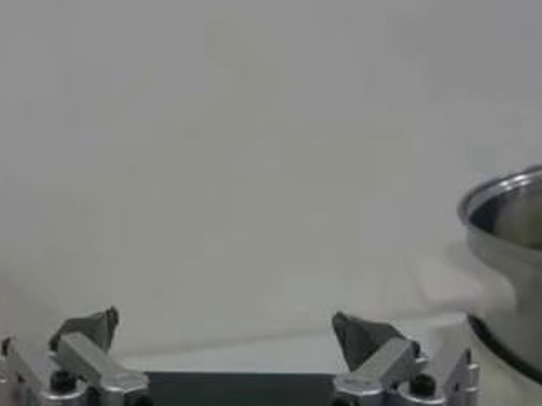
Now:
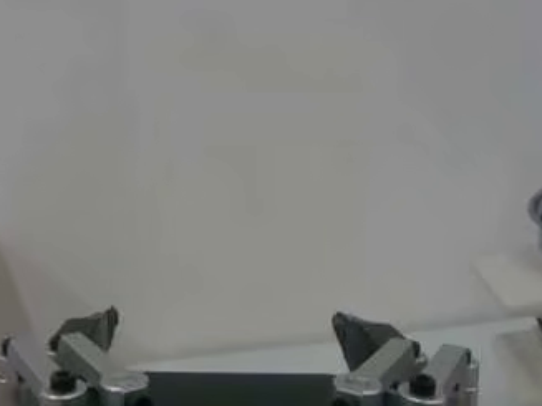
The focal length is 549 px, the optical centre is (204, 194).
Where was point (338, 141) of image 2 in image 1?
[292, 141]
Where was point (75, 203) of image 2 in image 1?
[33, 204]
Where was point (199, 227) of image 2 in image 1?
[157, 227]
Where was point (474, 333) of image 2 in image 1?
[423, 327]
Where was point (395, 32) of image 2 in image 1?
[345, 34]
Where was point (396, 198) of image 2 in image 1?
[348, 196]
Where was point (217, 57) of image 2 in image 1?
[173, 58]
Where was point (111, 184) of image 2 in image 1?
[69, 185]
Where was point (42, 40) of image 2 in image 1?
out of view
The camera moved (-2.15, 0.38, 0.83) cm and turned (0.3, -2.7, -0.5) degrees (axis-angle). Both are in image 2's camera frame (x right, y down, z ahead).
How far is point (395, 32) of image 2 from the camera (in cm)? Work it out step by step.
Same point in image 1: (345, 34)
Lens distortion: small
Corrected for the turn = (345, 34) rotated by (-0.3, 2.7, 0.5) degrees = (374, 36)
Parallax in x = 374 - 395 = -21 px
Pixels from centre = 374 - 204 = 170 px
Depth = (focal length · move right - pixels from centre · move ahead) / parallax = (549 · (-2.15) - 170 · 0.83) / (-21) = (-1180.35 - 141.1) / (-21) = -1321.45 / (-21) = 62.9 cm
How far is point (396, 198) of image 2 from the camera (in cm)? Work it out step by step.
Same point in image 1: (348, 196)
Lens distortion: small
Corrected for the turn = (348, 196) rotated by (-0.3, 2.7, 0.5) degrees = (376, 200)
Parallax in x = 376 - 396 = -20 px
Pixels from centre = 376 - 204 = 172 px
Depth = (focal length · move right - pixels from centre · move ahead) / parallax = (549 · (-2.15) - 172 · 0.83) / (-20) = (-1180.35 - 142.76) / (-20) = -1323.11 / (-20) = 66.2 cm
